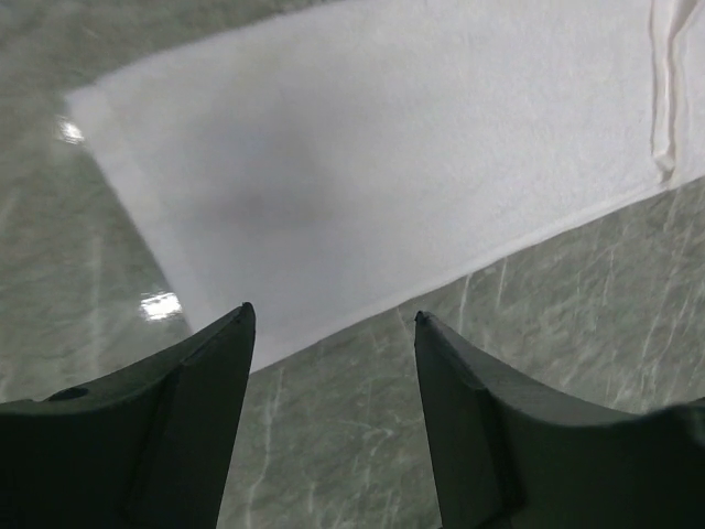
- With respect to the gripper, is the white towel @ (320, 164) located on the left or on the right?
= left
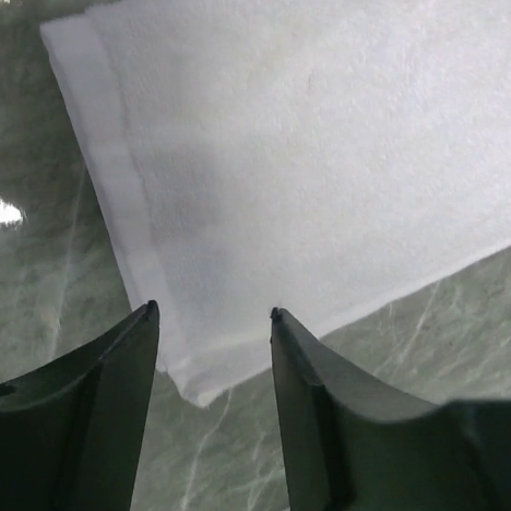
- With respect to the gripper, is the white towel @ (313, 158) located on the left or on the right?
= right
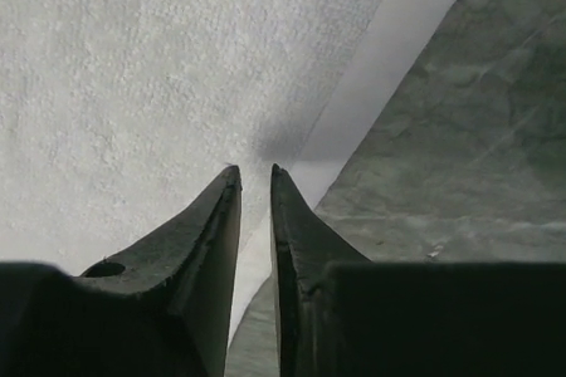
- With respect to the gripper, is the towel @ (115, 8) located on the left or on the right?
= left
